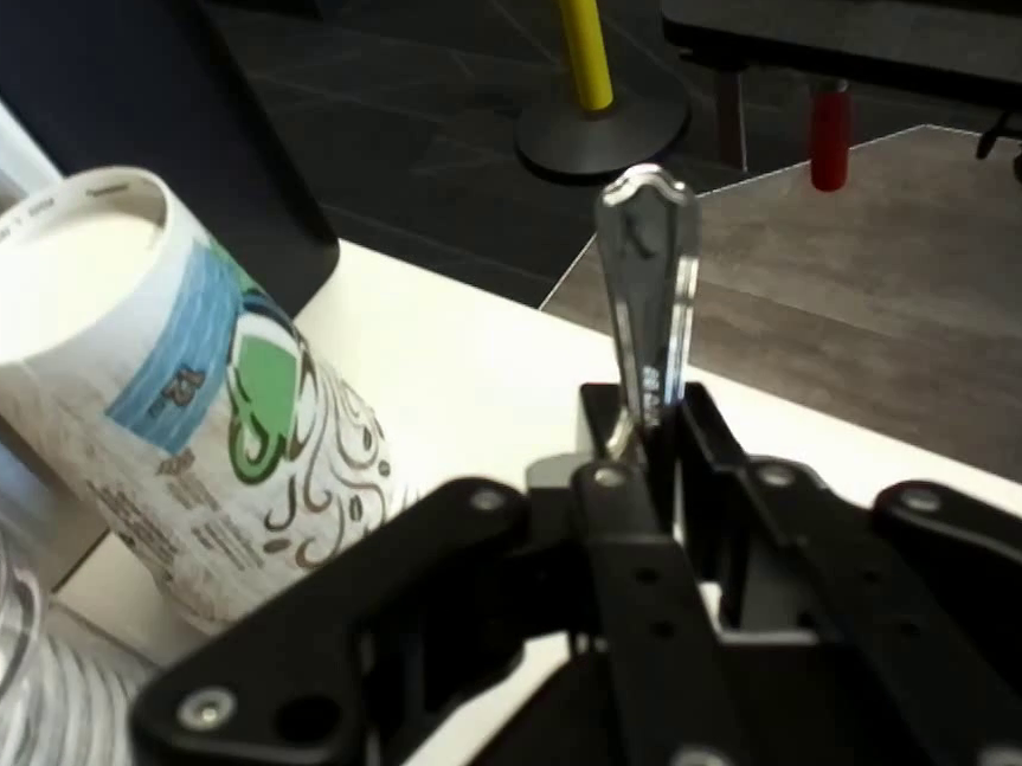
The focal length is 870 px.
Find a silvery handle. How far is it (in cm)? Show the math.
Location: (649, 258)
Edges: (647, 163), (647, 432)
Size in the image = 432 − 163 = 269 px
Real size ≈ 5.0 cm
Distance = focal length × real size / size in the image = 870 × 5.0 / 269 = 16.2 cm
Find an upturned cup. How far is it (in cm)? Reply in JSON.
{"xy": [238, 388], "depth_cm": 20.7}
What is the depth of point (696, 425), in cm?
14.8
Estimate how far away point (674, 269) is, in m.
0.161
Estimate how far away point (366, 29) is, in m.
2.283
